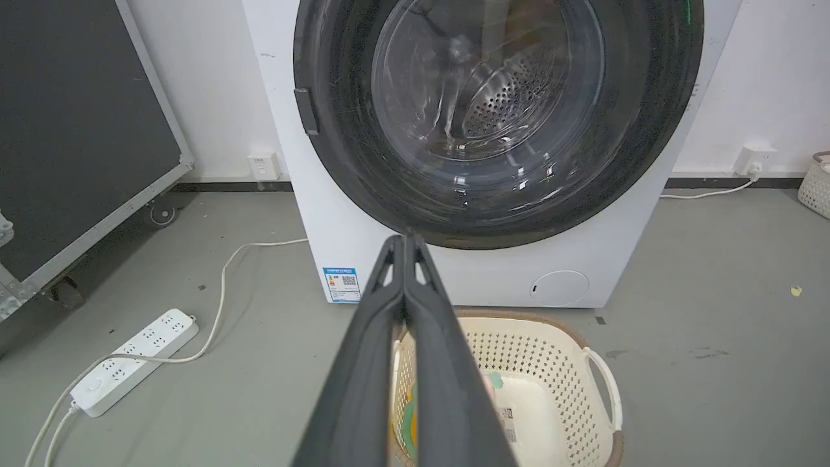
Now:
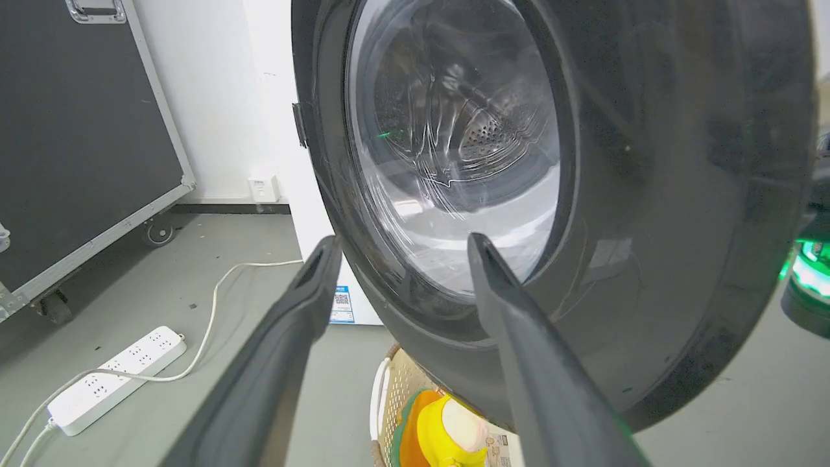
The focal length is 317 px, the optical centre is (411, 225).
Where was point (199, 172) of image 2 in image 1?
[197, 150]
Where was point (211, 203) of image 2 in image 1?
[211, 182]
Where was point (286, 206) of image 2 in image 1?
[288, 183]
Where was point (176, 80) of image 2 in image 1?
[166, 54]
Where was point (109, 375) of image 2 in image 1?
[125, 358]
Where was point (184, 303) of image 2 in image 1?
[193, 285]
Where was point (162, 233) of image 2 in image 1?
[164, 214]
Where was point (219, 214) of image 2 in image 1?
[220, 192]
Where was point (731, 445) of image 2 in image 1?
[726, 417]
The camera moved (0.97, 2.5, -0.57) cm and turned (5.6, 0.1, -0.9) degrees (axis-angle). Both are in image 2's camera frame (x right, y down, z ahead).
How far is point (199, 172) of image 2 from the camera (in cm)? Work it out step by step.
Match in image 1: (197, 150)
Lens distortion: small
Without the rotation = (197, 150) rotated by (-5.6, -0.1, 0.9) degrees = (201, 179)
Shift in y = 179 - 172 = 7 px, too small to triangulate
Estimated depth ≈ 115.6 cm
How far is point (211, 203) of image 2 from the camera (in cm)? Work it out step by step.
Match in image 1: (211, 182)
Lens distortion: small
Without the rotation = (211, 182) rotated by (-5.6, -0.1, 0.9) degrees = (212, 210)
Shift in y = 210 - 203 = 7 px, too small to triangulate
Estimated depth ≈ 122.8 cm
